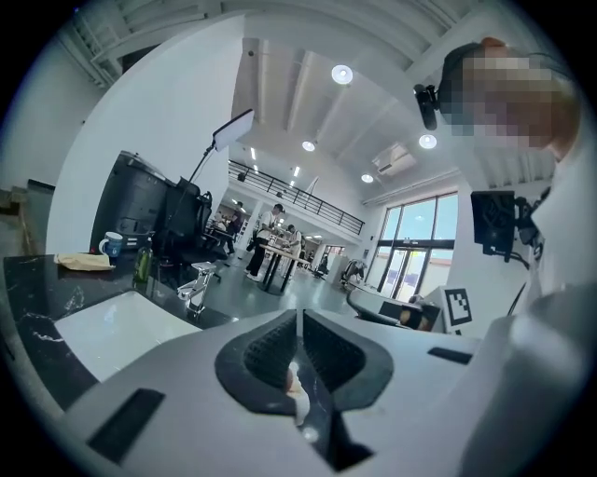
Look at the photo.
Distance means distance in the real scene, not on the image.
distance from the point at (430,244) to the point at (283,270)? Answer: roughly 4.67 m
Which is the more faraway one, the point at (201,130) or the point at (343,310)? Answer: The point at (343,310) is further.
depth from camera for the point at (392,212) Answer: The point at (392,212) sits about 5.46 m away.
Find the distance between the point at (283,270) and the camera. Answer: Roughly 4.15 m.
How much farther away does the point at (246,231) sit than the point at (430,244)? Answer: Roughly 1.74 m farther from the camera.
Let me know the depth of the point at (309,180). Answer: The point at (309,180) sits about 6.66 m away.
